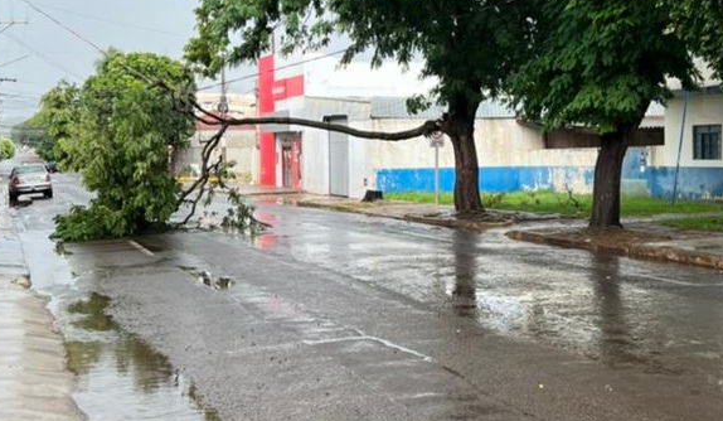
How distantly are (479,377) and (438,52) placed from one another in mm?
20011

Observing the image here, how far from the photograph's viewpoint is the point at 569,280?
15.4m

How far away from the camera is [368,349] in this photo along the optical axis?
32.9 feet

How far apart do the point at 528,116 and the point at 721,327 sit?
13531mm

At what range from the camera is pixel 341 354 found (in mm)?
9808

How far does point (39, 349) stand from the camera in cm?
1065

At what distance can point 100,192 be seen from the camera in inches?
1001

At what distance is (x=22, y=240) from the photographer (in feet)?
84.4

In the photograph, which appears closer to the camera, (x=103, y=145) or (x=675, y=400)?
(x=675, y=400)

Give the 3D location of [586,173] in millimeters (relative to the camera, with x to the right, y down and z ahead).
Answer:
(9317, -1546, 43647)

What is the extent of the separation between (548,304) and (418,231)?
13.8 metres

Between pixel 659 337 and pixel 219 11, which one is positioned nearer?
pixel 659 337

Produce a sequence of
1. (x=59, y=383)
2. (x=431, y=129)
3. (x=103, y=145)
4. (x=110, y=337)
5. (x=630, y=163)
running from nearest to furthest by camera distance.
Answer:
(x=59, y=383), (x=110, y=337), (x=103, y=145), (x=431, y=129), (x=630, y=163)

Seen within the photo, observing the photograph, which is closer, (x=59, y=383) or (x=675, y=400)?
(x=675, y=400)

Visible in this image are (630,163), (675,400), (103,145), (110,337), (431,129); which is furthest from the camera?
(630,163)

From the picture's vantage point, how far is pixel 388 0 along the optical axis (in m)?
25.7

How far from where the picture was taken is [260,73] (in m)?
61.5

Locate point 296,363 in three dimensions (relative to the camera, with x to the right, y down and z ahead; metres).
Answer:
(-0.57, 1.36, 9.48)

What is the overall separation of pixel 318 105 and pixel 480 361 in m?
41.8

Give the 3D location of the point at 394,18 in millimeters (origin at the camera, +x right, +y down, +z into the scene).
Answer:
(842, -4792, 26676)

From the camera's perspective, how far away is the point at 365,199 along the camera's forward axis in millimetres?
42054

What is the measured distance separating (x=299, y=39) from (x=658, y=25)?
1092 centimetres

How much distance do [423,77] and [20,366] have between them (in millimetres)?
21806
